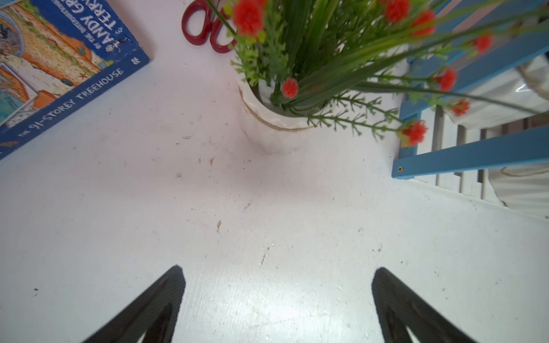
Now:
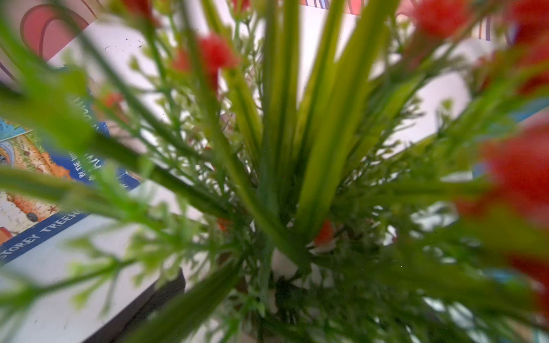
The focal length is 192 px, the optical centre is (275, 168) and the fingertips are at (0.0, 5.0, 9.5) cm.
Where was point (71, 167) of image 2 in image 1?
[84, 39]
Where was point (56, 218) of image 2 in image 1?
[88, 85]
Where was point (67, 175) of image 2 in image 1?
[83, 46]
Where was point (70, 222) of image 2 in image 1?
[98, 91]
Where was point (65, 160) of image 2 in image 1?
[74, 32]
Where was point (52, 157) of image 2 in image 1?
[59, 28]
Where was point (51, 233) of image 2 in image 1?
[84, 100]
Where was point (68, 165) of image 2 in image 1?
[80, 37]
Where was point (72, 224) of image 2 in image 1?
[101, 92]
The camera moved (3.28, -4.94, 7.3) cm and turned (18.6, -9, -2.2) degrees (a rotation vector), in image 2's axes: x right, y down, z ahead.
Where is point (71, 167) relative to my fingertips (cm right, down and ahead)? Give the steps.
Same point in image 1: (84, 39)
Lens distortion: small
Corrected for the turn = (84, 39) rotated by (-18.6, 9, 2.2) degrees = (159, 120)
Shift in x = 159 - 71 = 88 px
Pixels from centre = 159 - 275 = -116 px
Depth = (focal length * move right - pixels from centre * move ahead) / shift = (192 * 3.28 - (-116) * 7.3) / 88 = (629.76 - (-846.8)) / 88 = 1476.56 / 88 = 16.8 cm
Right of the camera = (x - centre x) * depth / focal length = (71 - 275) * 16.8 / 192 = -17.9 cm
Down from the camera = (y - centre y) * depth / focal length = (167 - 168) * 16.8 / 192 = -0.1 cm
From the fingertips = (right, down, depth) - fingertips = (-17.9, -0.1, 16.8) - (0.0, 5.0, 9.5) = (-17.9, -5.1, 7.3) cm
Between the fingers? no
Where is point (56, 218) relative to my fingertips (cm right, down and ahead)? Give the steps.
Same point in image 1: (88, 85)
Lens distortion: small
Corrected for the turn = (88, 85) rotated by (-18.6, 9, 2.2) degrees = (152, 152)
Shift in x = 152 - 56 = 96 px
Pixels from centre = 152 - 275 = -123 px
Depth = (focal length * move right - pixels from centre * move ahead) / shift = (192 * 3.28 - (-123) * 7.3) / 96 = (629.76 - (-897.9)) / 96 = 1527.66 / 96 = 15.9 cm
Right of the camera: about -18.2 cm
Down from the camera: about 3.9 cm
From the fingertips = (right, down, depth) - fingertips = (-18.2, 3.9, 15.9) - (0.0, 5.0, 9.5) = (-18.2, -1.1, 6.4) cm
Between the fingers? no
